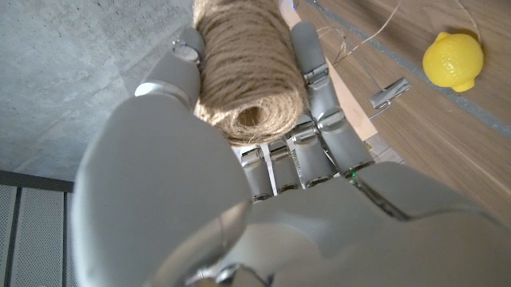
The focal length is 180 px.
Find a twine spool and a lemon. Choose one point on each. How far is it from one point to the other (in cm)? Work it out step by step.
Twine spool: pixel (252, 100), depth ~ 8.7 cm
Lemon: pixel (453, 55), depth ~ 26.5 cm
Difference in the image plane ~ 31.8 cm
Depth difference = 26.5 - 8.7 = 17.8 cm
Straight-line distance = sqrt(difference in the image plane**2 + depth difference**2) = sqrt(31.8**2 + 17.8**2) = 36.4 cm
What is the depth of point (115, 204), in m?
0.042
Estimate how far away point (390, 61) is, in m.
0.409
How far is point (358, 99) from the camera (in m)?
0.588
